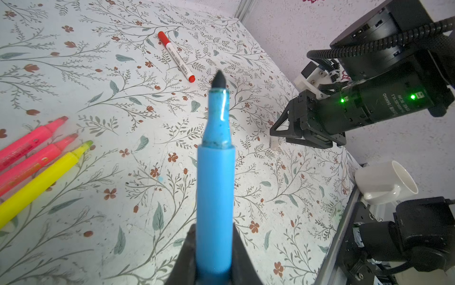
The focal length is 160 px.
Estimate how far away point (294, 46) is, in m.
0.608
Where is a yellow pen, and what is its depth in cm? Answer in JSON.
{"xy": [37, 188], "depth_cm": 16.5}
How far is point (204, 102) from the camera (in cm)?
35.0
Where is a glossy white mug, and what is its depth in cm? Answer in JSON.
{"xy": [386, 184], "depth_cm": 38.6}
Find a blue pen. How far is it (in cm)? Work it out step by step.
Position in the image: (217, 149)
Edges: (197, 177), (234, 178)
Apparent size = sqrt((234 - 197)^2 + (178 - 177)^2) = 37 px
True size: about 1.4 cm
Depth = focal length * true size / apparent size = 160 * 1.4 / 37 = 6.1 cm
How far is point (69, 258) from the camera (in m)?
0.159
